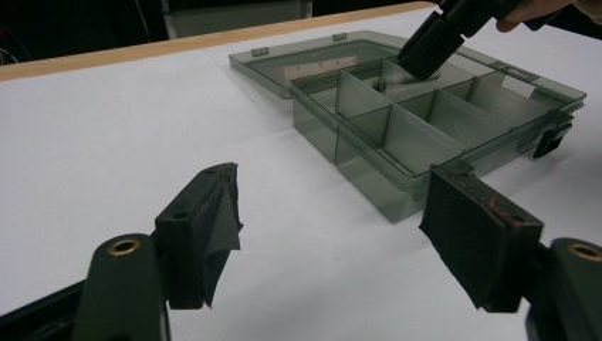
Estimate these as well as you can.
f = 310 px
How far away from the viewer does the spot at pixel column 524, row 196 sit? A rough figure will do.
Approximately 30 cm.
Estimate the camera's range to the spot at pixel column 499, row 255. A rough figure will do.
Estimated at 7 cm.
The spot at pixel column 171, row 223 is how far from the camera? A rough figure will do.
I'd estimate 7 cm.
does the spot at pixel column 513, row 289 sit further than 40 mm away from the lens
Yes.
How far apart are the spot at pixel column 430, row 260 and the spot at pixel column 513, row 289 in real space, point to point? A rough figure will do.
It's about 19 cm.
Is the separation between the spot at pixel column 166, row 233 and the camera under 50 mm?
No.
